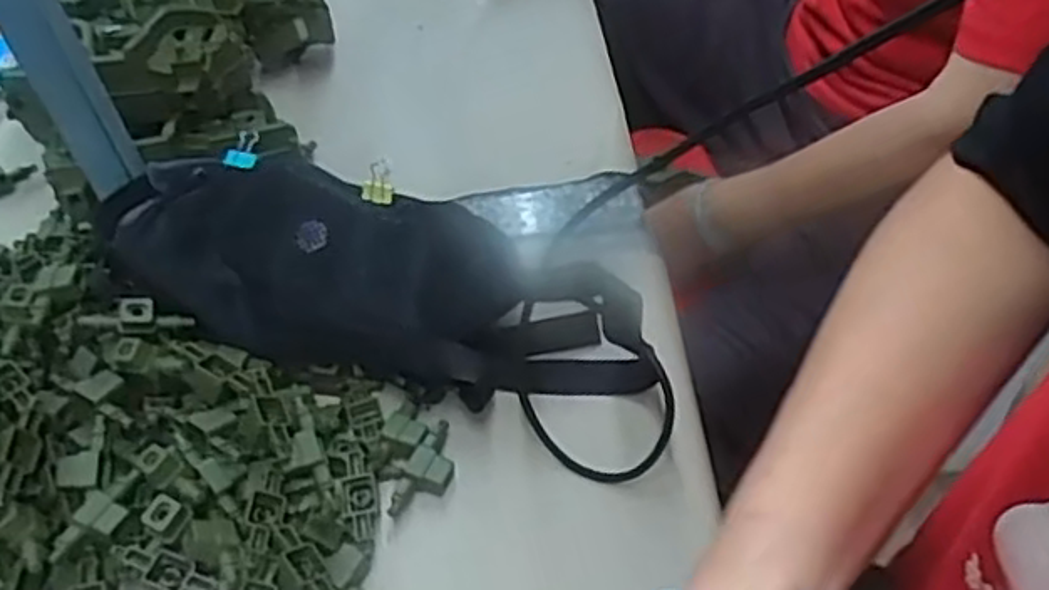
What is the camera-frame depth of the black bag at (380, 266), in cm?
64.0
